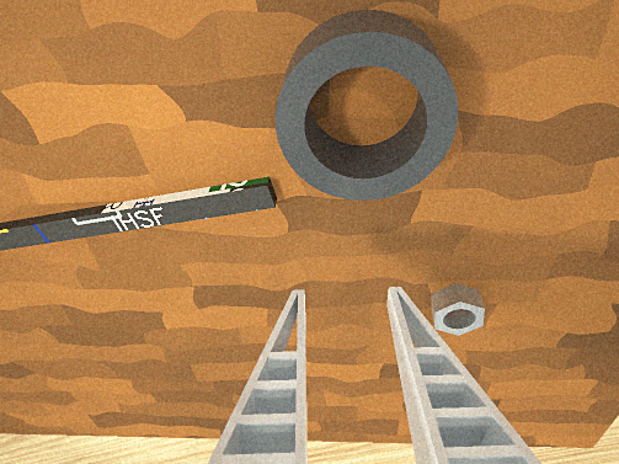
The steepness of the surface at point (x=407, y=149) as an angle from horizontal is 90 deg.
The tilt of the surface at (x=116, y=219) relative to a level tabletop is 0 deg.
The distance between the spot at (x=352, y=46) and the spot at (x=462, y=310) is 0.127m.
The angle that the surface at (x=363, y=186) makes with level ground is 0 deg.
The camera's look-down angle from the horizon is 49 deg.
